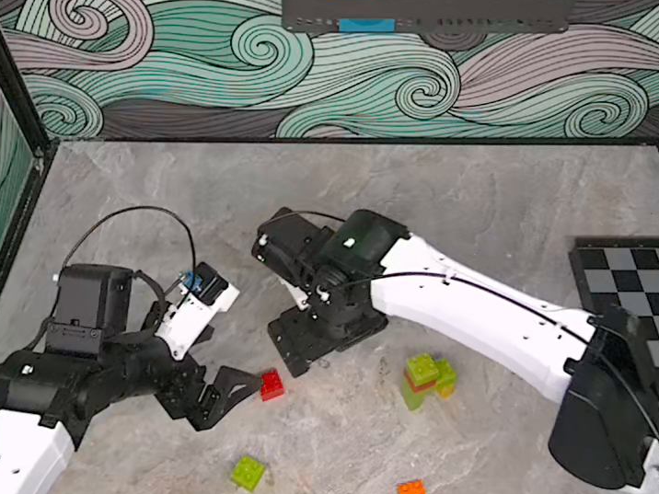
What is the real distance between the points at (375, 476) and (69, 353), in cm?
44.8
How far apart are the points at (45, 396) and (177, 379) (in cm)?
16.7
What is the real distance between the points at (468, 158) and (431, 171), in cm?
7.8
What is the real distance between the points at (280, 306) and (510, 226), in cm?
40.8
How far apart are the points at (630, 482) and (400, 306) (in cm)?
22.0
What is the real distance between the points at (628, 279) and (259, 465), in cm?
59.8
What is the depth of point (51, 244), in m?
1.092
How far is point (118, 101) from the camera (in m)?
1.209
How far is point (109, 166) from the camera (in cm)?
119.9
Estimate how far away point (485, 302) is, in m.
0.542
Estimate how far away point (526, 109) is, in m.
1.226
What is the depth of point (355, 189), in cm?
116.6
